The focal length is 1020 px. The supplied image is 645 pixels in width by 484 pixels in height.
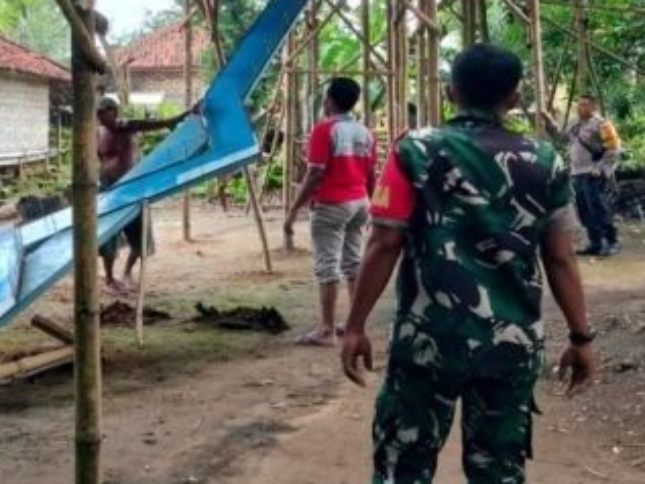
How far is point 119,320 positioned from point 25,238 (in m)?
1.35

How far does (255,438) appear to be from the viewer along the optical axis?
470cm

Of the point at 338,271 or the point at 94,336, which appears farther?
the point at 338,271

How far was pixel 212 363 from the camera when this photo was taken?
6.06 meters

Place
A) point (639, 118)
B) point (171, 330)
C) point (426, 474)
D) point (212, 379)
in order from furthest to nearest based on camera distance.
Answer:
point (639, 118) → point (171, 330) → point (212, 379) → point (426, 474)

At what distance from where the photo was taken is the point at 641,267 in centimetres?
959

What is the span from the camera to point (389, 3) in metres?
8.88

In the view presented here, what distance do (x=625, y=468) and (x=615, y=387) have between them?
117cm

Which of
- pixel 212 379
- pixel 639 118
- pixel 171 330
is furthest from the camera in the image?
pixel 639 118

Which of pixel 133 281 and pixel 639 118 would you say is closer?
pixel 133 281

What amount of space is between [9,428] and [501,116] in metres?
3.01

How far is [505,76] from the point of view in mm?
2809

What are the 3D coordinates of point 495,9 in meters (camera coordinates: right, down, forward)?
(3.38, -4.55, 19.49)

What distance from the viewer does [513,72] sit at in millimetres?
2829

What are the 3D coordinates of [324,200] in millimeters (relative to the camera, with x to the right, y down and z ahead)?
(13, -256, 6103)

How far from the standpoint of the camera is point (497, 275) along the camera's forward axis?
277 centimetres

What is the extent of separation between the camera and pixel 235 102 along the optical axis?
692cm

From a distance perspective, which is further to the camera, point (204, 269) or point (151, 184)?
point (204, 269)

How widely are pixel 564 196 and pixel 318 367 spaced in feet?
10.8

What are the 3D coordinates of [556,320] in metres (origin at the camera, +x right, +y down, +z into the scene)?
(1.64, 0.54, 7.23)

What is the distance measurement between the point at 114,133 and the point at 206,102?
100 cm

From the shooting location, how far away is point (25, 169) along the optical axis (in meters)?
20.8

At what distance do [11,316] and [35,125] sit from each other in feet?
58.0
